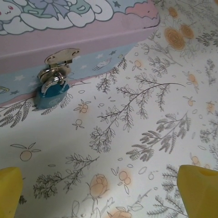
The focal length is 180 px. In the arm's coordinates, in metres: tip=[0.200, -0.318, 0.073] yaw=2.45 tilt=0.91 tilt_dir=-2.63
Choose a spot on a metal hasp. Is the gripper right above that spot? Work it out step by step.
Metal hasp: pixel (62, 56)
Going straight down, the gripper lands at: (69, 175)
Offset right in the image: about -0.026 m
Offset up in the image: about 0.063 m
Image right, in the arm's axes = (cos(yaw), sin(yaw)) = (cos(2.45), sin(2.45)) = (-0.770, 0.638)
Image up, in the arm's axes = (-sin(yaw), cos(yaw)) = (-0.638, -0.770)
Move = offset right * image right + offset up * image up = -0.026 * (-0.770, 0.638) + 0.063 * (-0.638, -0.770) = (-0.020, -0.065) m
New position = tip + move = (0.200, -0.318) + (-0.020, -0.065) = (0.180, -0.383) m
Distance to move = sqrt((-0.020)^2 + (-0.065)^2) = 0.068 m
Lined up (within 0.02 m)? 0.068 >= 0.02, so no
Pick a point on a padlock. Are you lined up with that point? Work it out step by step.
Padlock: pixel (53, 93)
Going straight down, the gripper lands at: (69, 175)
Offset right in the image: about -0.023 m
Offset up in the image: about 0.056 m
Image right, in the arm's axes = (cos(yaw), sin(yaw)) = (cos(2.45), sin(2.45)) = (-0.770, 0.638)
Image up, in the arm's axes = (-sin(yaw), cos(yaw)) = (-0.638, -0.770)
Move = offset right * image right + offset up * image up = -0.023 * (-0.770, 0.638) + 0.056 * (-0.638, -0.770) = (-0.018, -0.058) m
New position = tip + move = (0.200, -0.318) + (-0.018, -0.058) = (0.182, -0.376) m
Distance to move = sqrt((-0.018)^2 + (-0.058)^2) = 0.061 m
Lined up (within 0.02 m)? 0.061 >= 0.02, so no
